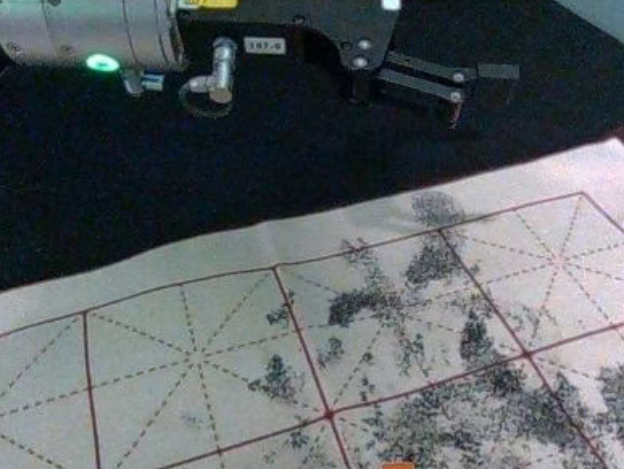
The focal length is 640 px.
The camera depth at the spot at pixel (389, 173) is 40.8 cm.
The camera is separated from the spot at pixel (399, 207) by 38.1 cm.
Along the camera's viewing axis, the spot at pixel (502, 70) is 26.8 cm out.
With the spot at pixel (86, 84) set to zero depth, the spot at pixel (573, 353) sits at -23.1 cm.
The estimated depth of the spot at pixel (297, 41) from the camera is 28.4 cm.
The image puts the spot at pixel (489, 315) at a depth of 31.2 cm.
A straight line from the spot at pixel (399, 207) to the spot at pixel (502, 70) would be 12.8 cm long.
